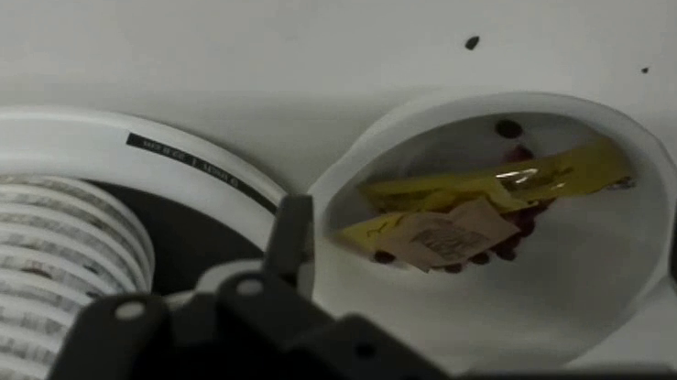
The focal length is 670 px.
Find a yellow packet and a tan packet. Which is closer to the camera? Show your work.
Yellow packet: at (584, 169), depth: about 25.3 cm
Tan packet: at (433, 240), depth: about 28.0 cm
Depths: 25.3 < 28.0
Answer: yellow packet
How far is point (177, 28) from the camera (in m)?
0.240
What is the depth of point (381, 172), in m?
0.279
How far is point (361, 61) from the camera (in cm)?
25.7
